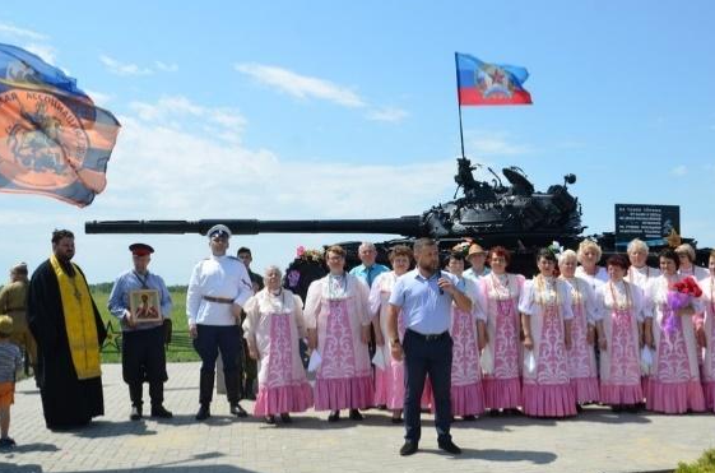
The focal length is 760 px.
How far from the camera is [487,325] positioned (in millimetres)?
8534

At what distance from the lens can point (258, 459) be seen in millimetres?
6496

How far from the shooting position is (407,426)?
6613mm

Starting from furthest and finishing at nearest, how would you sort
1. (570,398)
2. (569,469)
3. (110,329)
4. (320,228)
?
(110,329)
(320,228)
(570,398)
(569,469)

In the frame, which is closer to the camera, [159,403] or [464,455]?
[464,455]

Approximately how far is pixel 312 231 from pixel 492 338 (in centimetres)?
690

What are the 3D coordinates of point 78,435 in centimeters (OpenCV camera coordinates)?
(-288, 205, 798)

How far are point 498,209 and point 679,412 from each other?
5246mm

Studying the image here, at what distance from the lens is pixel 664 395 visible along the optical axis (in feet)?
27.3

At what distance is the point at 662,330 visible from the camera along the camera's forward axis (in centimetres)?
844

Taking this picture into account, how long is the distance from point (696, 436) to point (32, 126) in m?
6.61

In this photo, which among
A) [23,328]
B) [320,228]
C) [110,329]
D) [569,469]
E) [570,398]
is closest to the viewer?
[569,469]

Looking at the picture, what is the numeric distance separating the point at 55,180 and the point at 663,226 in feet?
36.1

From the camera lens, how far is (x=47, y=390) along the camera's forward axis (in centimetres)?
828

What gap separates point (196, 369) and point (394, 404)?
7.89m

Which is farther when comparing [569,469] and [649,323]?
[649,323]

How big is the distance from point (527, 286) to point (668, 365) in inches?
71.0

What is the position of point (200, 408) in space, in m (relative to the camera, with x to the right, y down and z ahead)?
(-1.78, 1.96, 8.76)

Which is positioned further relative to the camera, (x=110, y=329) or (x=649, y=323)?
(x=110, y=329)

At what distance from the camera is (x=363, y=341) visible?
8508 millimetres

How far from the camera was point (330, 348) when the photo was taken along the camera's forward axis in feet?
27.7

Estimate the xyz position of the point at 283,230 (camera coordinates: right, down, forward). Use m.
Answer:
(-1.43, -0.12, 14.85)

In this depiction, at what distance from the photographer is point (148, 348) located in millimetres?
8980
